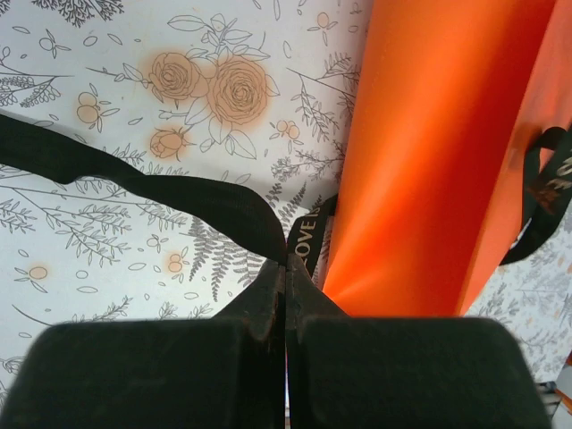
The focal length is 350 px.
Range to the paper located at (429, 152)? No need to be exact.
Answer: 9 inches
What is the distance between the camera and the spot at (332, 63)? No need to be exact.
Answer: 10 inches
Who is nearer to the camera, the spot at (112, 266) or the spot at (282, 268)?
Answer: The spot at (282, 268)
how far away is the spot at (51, 276) from the camera in this shot
No need to be exact.
Answer: 8 inches
